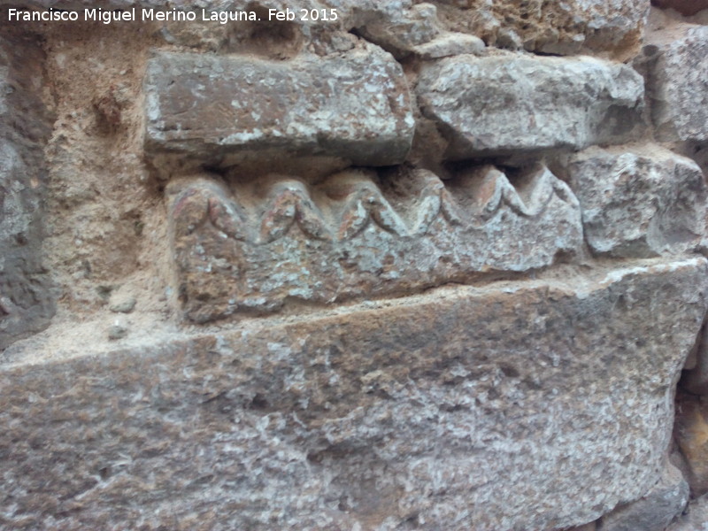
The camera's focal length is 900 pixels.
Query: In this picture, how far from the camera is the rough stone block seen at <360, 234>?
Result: 94.5 centimetres
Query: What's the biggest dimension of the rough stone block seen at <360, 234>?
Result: 43.0 centimetres
